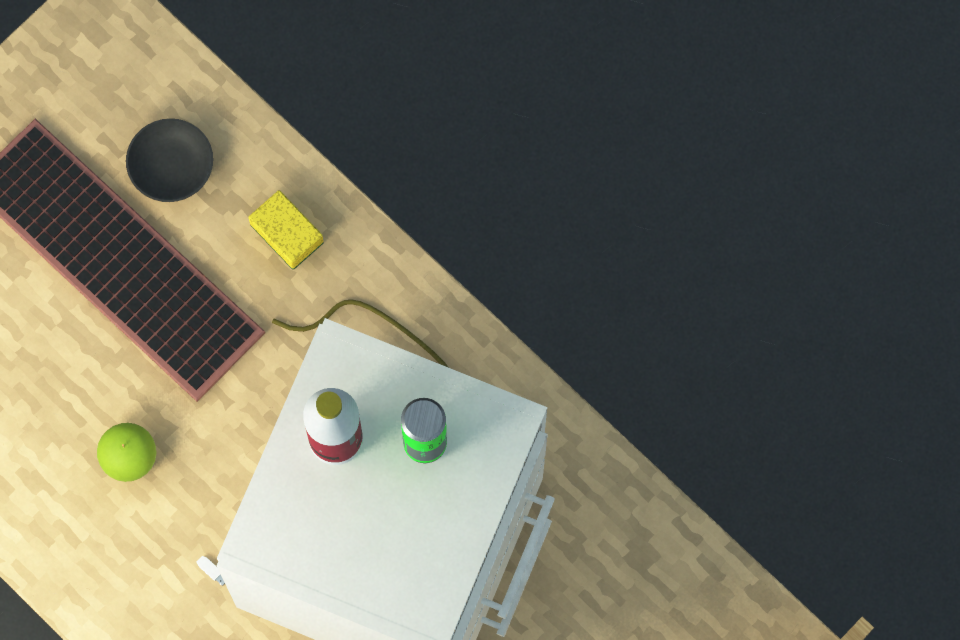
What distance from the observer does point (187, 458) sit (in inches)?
159.67

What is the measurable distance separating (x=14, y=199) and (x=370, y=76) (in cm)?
111.5

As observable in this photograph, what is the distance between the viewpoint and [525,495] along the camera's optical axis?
379.9 cm

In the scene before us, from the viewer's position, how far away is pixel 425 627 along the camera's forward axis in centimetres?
367.7

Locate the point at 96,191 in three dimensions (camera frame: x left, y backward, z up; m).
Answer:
(0.515, -4.128, 0.173)

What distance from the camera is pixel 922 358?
500.2 centimetres

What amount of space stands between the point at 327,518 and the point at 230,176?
638 millimetres

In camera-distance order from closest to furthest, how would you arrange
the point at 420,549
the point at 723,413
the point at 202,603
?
the point at 420,549 < the point at 202,603 < the point at 723,413

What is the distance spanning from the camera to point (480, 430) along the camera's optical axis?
3737mm

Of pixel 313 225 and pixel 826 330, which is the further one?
pixel 826 330

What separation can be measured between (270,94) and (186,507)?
124.0 centimetres

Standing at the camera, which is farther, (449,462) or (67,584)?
(67,584)

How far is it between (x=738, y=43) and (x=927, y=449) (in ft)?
2.47

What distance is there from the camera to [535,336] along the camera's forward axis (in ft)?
16.44

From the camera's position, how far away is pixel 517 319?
5.02 metres

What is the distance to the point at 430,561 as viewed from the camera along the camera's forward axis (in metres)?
3.70

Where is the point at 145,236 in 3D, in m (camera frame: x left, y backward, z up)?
(0.448, -4.113, 0.112)

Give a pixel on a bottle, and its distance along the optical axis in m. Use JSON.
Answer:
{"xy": [333, 426], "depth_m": 3.576}
